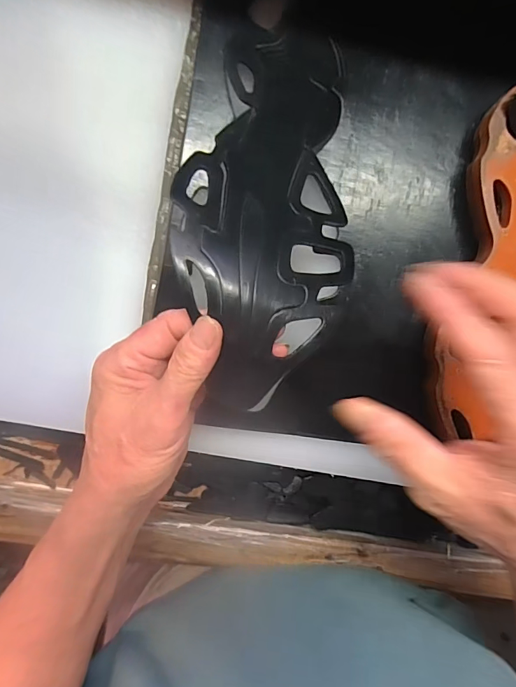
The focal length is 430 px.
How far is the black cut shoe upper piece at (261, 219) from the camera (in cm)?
26.5
